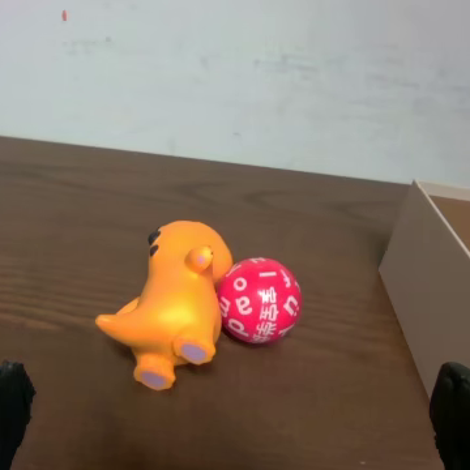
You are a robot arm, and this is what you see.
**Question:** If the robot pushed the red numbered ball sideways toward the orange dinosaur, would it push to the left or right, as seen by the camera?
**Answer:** Left.

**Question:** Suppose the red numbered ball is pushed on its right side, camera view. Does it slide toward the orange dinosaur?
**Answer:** Yes.

